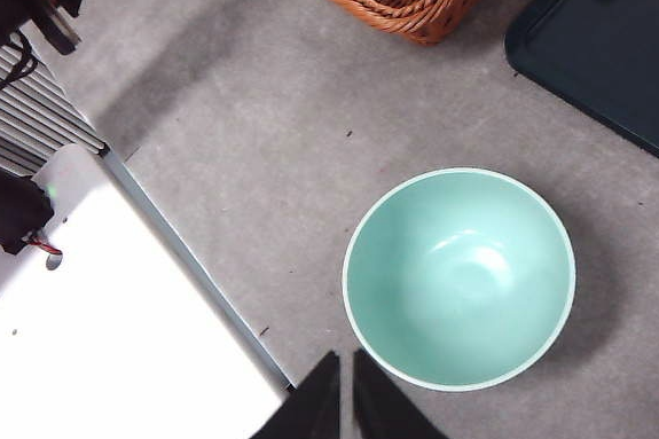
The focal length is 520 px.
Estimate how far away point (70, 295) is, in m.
0.437
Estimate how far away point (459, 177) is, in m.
0.297
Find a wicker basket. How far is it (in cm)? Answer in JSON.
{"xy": [422, 5], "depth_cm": 31.9}
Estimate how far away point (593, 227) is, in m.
0.303
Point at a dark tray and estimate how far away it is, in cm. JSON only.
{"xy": [607, 38], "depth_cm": 33.1}
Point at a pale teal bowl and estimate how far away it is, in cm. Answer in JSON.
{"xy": [461, 274], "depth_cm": 32.2}
